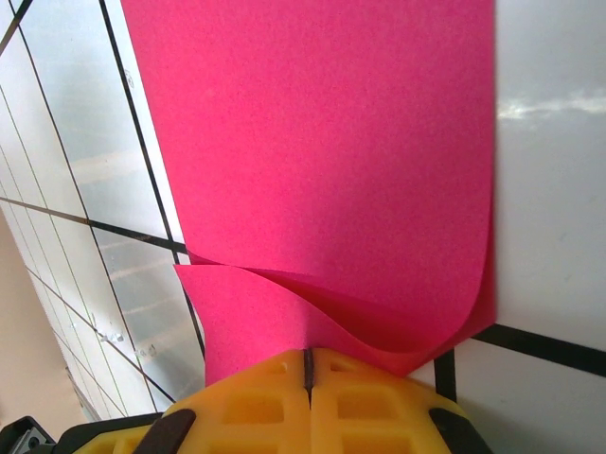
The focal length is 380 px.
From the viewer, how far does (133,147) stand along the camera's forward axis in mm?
129

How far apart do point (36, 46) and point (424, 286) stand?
0.643ft

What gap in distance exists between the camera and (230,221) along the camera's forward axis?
0.326 feet

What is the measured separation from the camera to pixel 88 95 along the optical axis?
142 mm

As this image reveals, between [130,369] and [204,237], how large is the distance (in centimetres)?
19.6

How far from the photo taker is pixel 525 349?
0.181ft

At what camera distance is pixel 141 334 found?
206mm

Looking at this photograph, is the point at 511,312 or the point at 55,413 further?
the point at 55,413

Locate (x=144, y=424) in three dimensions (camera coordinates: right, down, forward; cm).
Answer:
(-6.2, 7.6, 14.5)

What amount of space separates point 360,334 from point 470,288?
2.7 centimetres

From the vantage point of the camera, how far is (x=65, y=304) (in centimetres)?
36.9

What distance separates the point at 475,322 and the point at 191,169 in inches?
3.18

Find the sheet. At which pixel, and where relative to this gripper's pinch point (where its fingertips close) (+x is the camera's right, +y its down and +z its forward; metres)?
(331, 142), offset (0.003, -0.050, -0.026)

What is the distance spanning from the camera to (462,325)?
61 mm

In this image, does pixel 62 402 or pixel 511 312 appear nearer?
pixel 511 312

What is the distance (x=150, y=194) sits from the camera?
133mm

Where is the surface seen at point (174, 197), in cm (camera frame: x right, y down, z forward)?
(-4.1, -1.1, 11.9)

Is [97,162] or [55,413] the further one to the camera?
[55,413]
